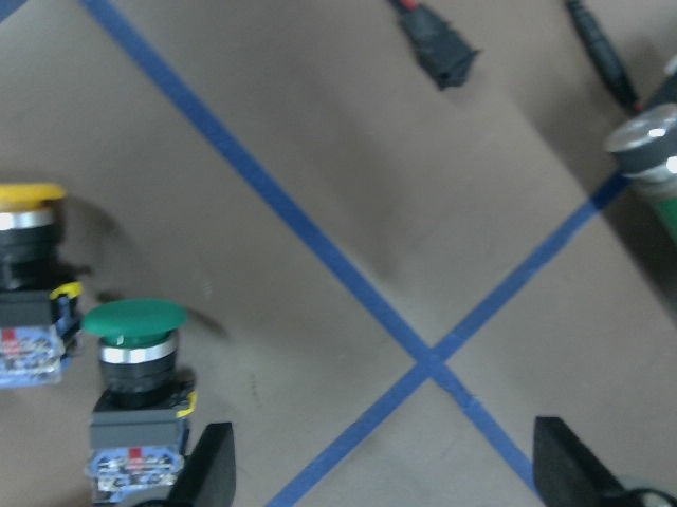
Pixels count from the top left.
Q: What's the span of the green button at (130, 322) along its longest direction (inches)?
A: It comes to about 1.5 inches.
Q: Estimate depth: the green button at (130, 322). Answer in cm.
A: Depth: 18.8 centimeters.
